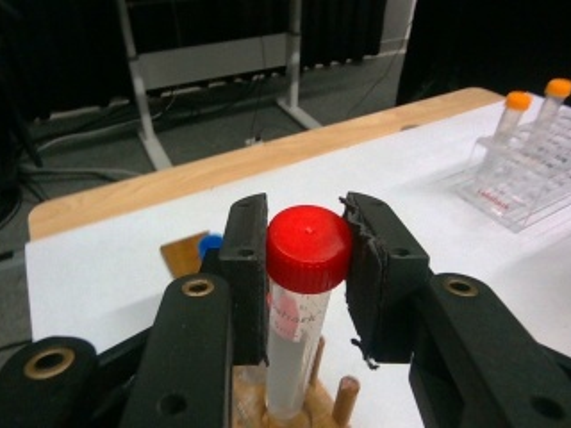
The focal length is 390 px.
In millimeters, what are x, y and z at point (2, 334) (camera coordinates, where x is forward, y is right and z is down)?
(991, -752, 320)

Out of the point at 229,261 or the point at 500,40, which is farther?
the point at 500,40

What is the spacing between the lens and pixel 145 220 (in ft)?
1.331

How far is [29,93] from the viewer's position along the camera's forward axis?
5.937 ft

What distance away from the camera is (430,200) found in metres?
0.447

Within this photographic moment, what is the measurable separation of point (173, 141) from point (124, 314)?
159.1 centimetres

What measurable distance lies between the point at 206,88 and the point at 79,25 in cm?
71.8

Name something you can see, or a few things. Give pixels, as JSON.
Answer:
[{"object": "red-capped clear plastic tube", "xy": [302, 295]}]

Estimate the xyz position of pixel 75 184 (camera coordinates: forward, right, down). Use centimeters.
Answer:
(153.6, -85.2, -12.0)

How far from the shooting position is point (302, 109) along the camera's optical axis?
2086mm

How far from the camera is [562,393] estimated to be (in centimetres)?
4.9

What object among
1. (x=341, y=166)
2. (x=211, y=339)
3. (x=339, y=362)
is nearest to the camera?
(x=211, y=339)

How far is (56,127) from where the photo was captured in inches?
73.20

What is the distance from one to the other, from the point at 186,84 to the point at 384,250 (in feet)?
7.559

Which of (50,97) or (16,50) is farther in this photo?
(50,97)

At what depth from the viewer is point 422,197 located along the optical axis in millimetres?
450

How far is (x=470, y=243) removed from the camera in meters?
0.392

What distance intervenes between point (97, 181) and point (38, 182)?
0.787 ft
